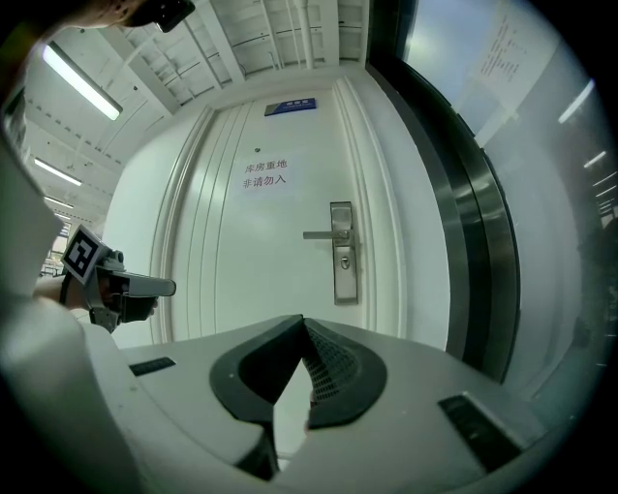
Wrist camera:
Q1. The spot at x=426, y=303 is how far from the camera?
A1. 36.4 cm

Q2. How much farther than the spot at x=345, y=317 is the spot at x=262, y=134 from the camera?
A2. 19.3 cm

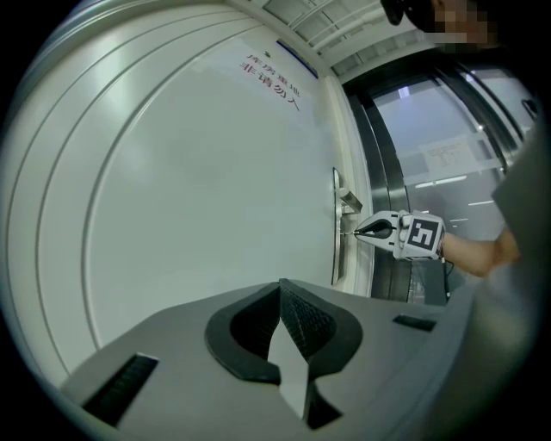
Q3. The spot at x=347, y=164 is how far from the camera?
A3. 42.9 cm

Q4. How much farther than the spot at x=167, y=266 is the spot at x=364, y=191 from the camera?
A4. 31.2 cm

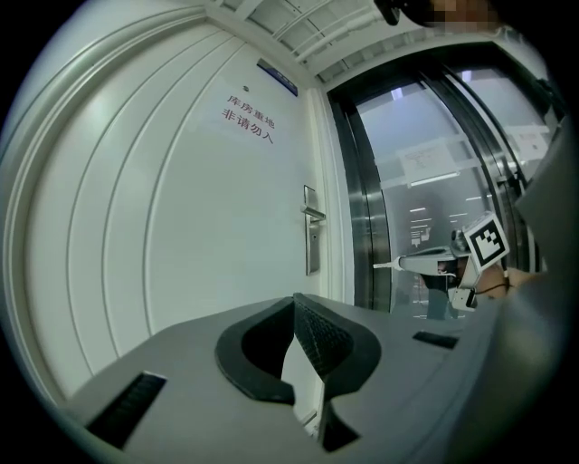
Q5. The spot at x=403, y=292 is how far from the camera?
A5. 59.8 cm

Q6. How much farther than the spot at x=280, y=156 is the spot at x=375, y=169 from the camera?
A6. 34.4 cm

